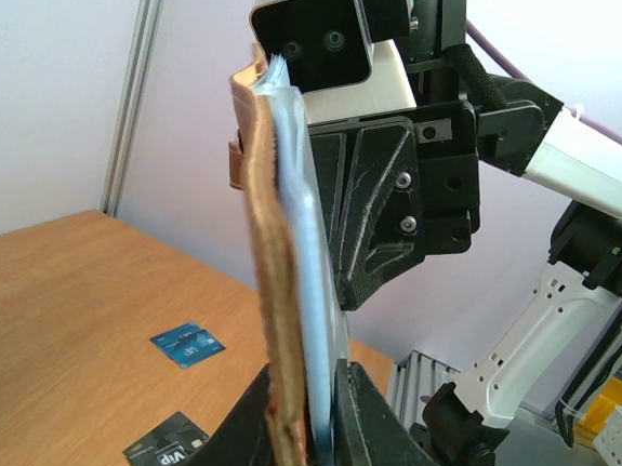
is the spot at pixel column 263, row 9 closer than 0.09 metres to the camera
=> No
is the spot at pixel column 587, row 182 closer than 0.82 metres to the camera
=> Yes
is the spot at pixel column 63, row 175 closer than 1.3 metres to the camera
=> Yes
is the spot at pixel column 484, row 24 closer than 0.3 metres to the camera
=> No
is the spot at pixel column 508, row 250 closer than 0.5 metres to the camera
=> No
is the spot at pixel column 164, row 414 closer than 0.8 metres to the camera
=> Yes
